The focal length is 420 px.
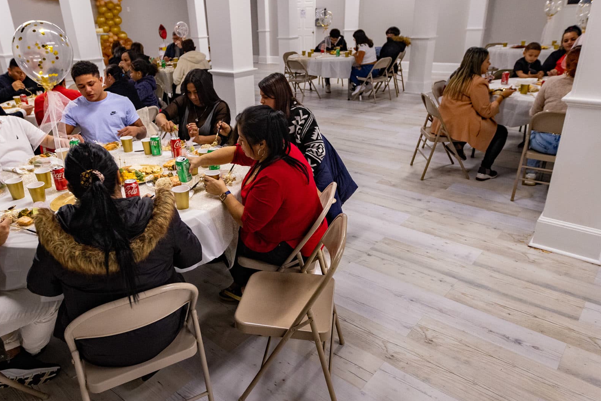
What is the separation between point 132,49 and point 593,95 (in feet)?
18.0

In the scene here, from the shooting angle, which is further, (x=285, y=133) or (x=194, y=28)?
(x=194, y=28)

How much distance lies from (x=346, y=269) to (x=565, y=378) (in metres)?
1.25

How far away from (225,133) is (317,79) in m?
8.22

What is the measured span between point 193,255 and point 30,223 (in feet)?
2.32

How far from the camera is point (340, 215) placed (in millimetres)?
1791

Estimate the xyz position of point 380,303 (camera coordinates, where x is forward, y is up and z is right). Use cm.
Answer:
(249, -60, 46)

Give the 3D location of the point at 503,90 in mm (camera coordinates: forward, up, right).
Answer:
(4274, 1082, 1969)

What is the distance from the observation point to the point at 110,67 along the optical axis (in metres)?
3.87

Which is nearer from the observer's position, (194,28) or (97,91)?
(97,91)

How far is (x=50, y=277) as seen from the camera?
132 centimetres

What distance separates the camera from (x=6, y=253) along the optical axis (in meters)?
1.52

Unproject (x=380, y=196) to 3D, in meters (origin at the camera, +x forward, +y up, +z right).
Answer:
(3.87, 0.03, 0.71)

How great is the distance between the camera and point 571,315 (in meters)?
2.43

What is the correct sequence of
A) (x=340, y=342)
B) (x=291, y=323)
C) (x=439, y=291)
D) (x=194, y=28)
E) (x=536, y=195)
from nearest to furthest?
(x=291, y=323) < (x=340, y=342) < (x=439, y=291) < (x=536, y=195) < (x=194, y=28)

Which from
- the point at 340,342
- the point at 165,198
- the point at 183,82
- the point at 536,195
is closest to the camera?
the point at 165,198

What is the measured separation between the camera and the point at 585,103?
267 cm

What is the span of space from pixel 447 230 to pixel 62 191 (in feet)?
8.74

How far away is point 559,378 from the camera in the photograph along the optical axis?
2029mm

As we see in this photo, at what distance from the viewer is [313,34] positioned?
12.7 meters

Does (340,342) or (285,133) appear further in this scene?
(340,342)

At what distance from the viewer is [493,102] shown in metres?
4.08

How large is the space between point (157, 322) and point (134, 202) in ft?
1.41
